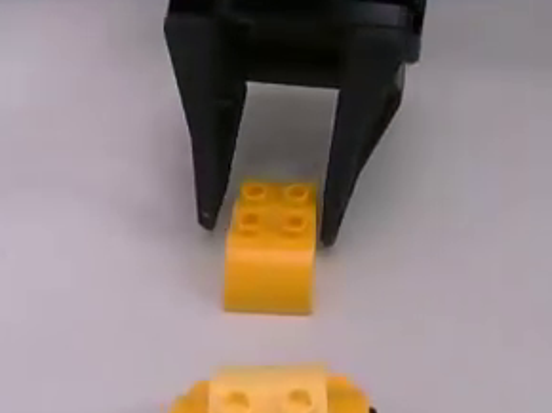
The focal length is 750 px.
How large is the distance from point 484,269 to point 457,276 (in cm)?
1.1

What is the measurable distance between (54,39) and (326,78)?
0.617ft

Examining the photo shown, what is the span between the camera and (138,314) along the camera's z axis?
0.882ft

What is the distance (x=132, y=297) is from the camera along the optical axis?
27.4 centimetres

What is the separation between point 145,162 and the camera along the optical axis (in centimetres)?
33.0

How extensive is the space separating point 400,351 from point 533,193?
4.02 inches

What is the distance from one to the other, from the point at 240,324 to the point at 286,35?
0.349ft

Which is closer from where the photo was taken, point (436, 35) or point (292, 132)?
point (292, 132)

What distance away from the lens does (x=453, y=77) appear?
37.2 centimetres

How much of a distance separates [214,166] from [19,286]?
85mm

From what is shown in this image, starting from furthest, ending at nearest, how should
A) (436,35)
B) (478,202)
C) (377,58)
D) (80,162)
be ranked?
(436,35), (80,162), (478,202), (377,58)

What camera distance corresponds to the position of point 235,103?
29.7 centimetres

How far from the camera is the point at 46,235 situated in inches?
11.80

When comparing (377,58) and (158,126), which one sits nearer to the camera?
(377,58)

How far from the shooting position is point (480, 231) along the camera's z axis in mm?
293

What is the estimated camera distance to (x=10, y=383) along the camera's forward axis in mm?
250

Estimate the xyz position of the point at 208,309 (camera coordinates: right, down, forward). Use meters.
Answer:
(-0.024, 0.037, 0.269)

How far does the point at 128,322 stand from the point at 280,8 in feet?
0.408

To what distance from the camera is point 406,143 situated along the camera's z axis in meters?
0.335

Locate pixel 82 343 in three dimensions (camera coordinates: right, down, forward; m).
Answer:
(-0.067, 0.048, 0.260)

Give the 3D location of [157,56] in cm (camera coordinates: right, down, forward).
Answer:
(-6.3, -8.0, 39.5)

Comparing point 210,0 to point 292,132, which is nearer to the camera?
point 210,0

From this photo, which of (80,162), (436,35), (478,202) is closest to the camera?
(478,202)
